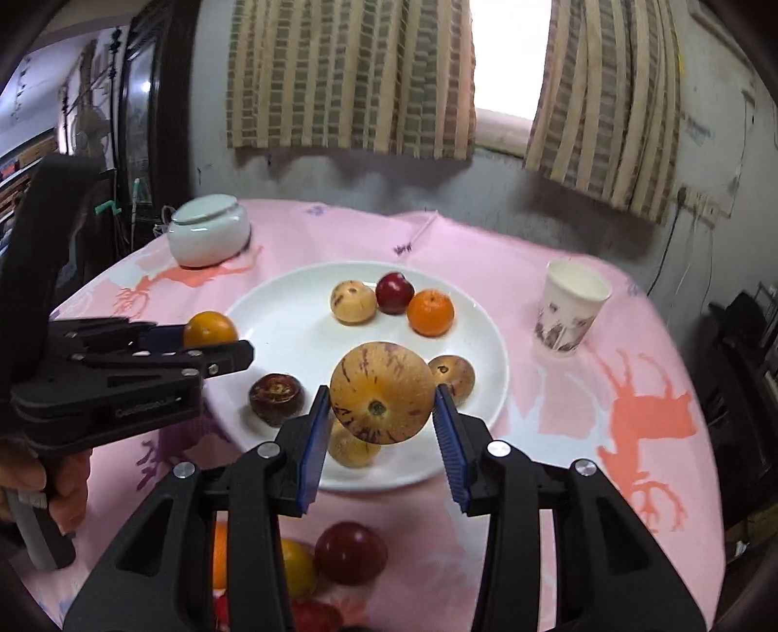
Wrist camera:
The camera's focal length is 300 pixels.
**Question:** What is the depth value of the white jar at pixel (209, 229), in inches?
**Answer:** 14.1

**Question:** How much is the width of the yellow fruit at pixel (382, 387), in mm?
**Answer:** 39

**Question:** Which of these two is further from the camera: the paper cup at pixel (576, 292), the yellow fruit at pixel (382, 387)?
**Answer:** paper cup

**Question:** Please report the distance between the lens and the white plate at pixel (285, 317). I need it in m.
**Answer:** 0.298

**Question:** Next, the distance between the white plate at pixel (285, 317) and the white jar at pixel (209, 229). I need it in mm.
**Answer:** 201

